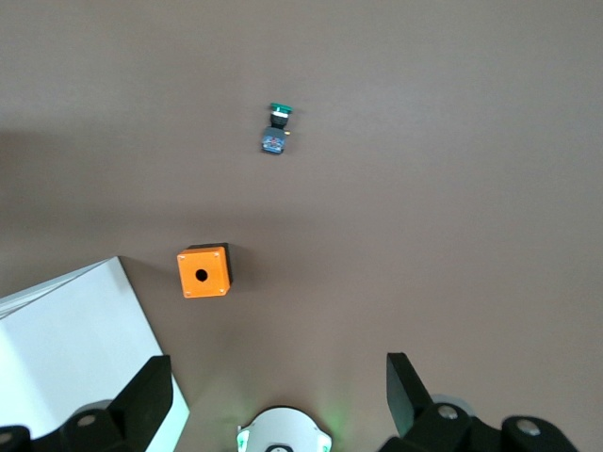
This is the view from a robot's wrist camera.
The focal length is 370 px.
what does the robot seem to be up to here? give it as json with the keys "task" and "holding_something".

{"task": "possibly reaching towards the small objects on the surface", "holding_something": false}

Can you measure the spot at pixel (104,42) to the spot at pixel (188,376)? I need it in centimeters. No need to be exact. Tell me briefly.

roughly 63 cm

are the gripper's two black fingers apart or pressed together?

the two black fingers are spread apart.

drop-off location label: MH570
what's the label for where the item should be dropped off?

it's MH570

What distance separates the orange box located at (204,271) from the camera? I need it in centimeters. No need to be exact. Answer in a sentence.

It's roughly 62 cm from the lens.

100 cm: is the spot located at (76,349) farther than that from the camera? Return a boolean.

False

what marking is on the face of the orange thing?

it has a round black dot or hole in the middle of its face.

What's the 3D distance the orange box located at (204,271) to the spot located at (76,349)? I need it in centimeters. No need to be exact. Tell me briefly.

Approximately 21 cm.

